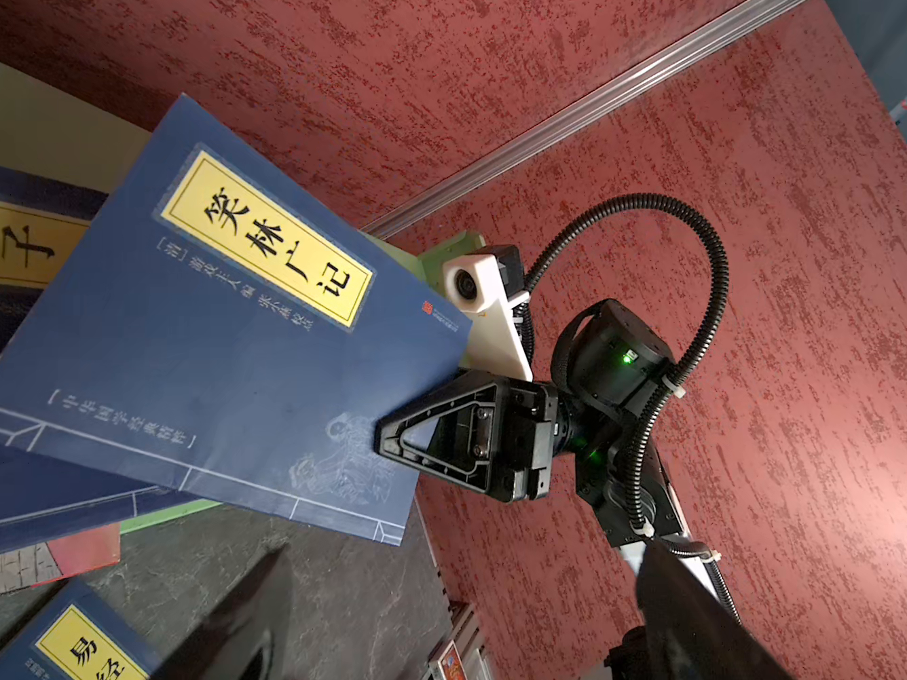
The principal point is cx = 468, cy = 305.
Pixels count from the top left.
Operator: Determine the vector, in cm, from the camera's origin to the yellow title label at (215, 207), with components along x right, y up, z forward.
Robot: (-10.3, 3.9, 18.8)
